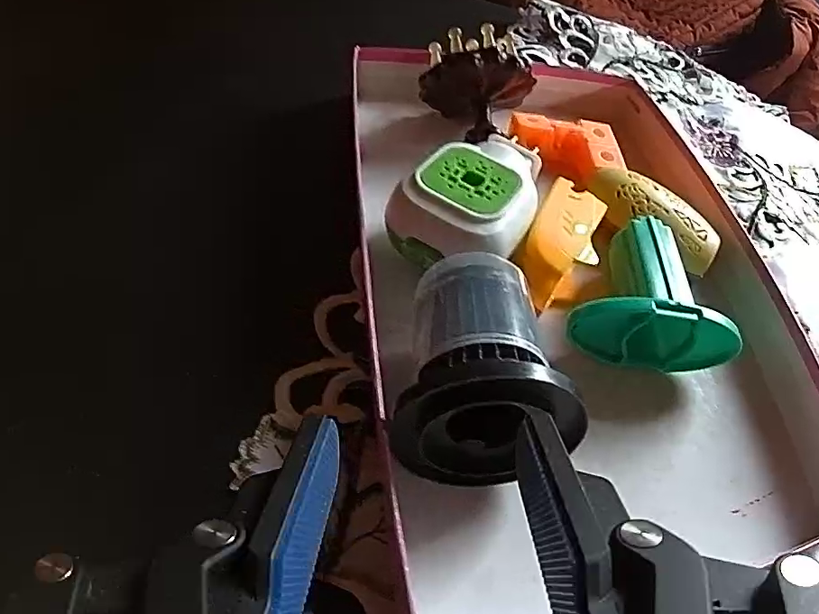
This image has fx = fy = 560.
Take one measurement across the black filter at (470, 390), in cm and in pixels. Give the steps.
Physical size: about 7.3 cm
Opposite edges: (419, 281), (512, 480)
Apparent size = sqrt((512 - 419)^2 + (480 - 281)^2) = 220 px
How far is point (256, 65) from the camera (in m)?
0.333
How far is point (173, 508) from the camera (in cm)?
15.5
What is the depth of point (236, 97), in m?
0.305
